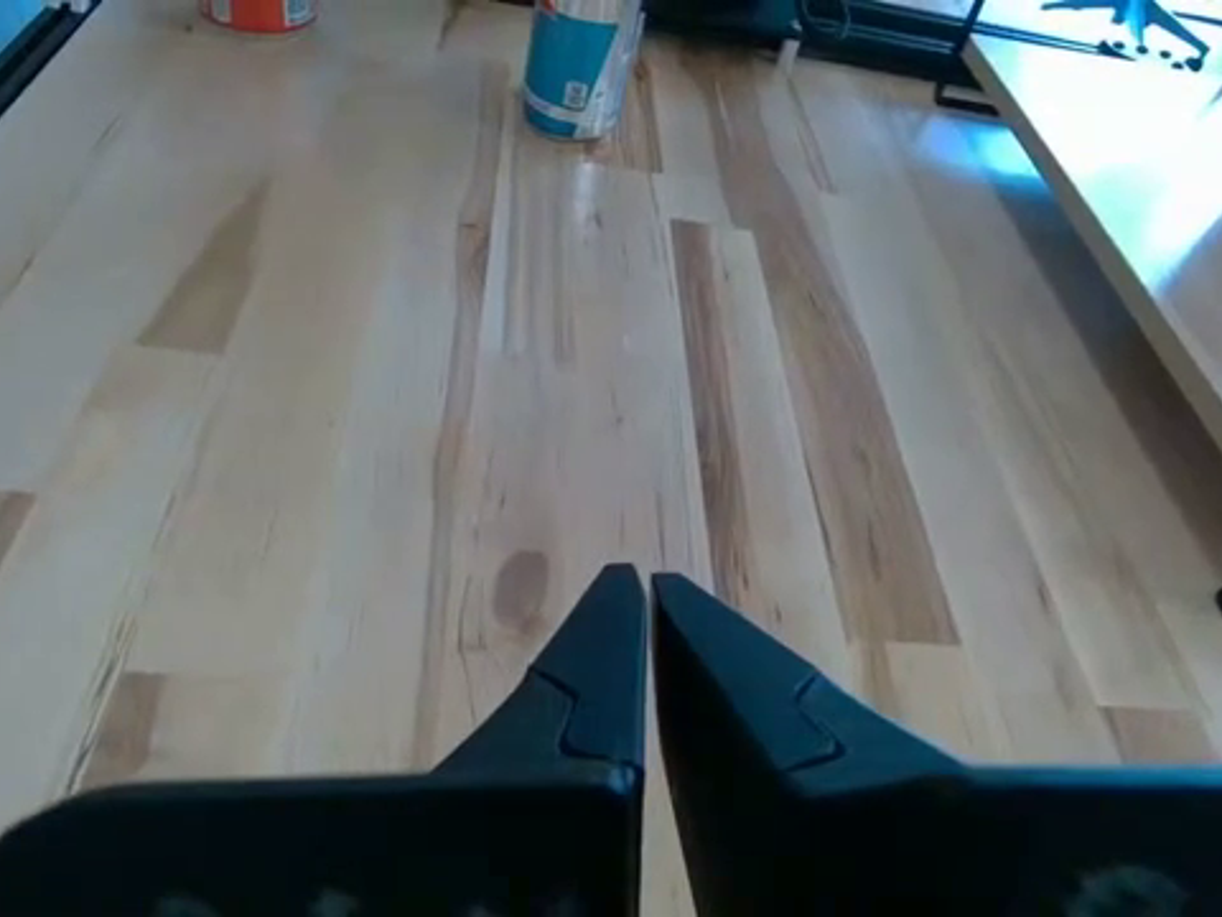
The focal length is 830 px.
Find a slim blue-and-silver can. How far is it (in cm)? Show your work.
Pixel: (561, 90)
Opposite edges: (527, 59), (628, 74)
Size in the image = √((628 - 527)² + (74 - 59)²) = 102 px
Physical size ≈ 5.2 cm
Distance from the camera = focal length · physical size / size in the image = 830 · 5.2 / 102 = 42.3 cm
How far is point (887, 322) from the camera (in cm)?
39.6
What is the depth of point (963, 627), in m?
0.290
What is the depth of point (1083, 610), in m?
0.305
